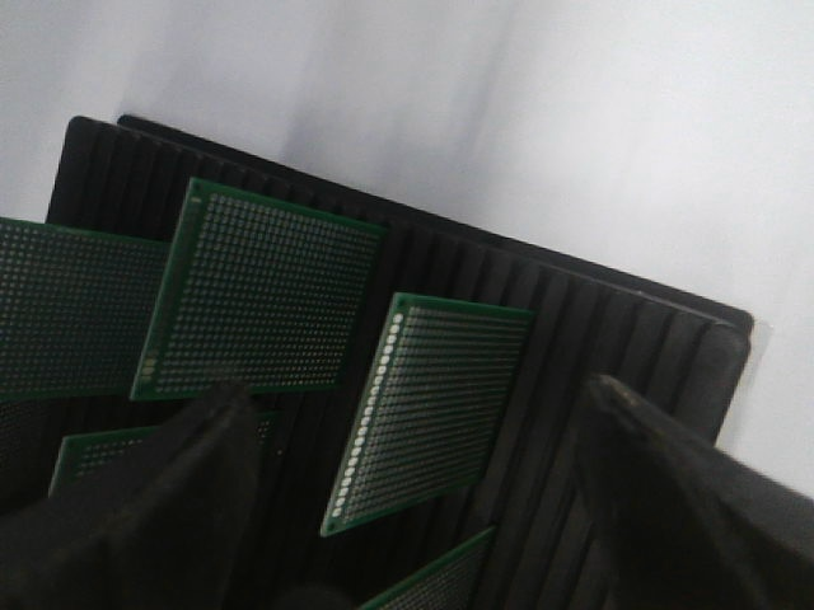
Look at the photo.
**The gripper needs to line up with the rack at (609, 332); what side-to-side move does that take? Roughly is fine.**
7 cm to the right

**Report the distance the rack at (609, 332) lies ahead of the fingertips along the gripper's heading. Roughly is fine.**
8 cm

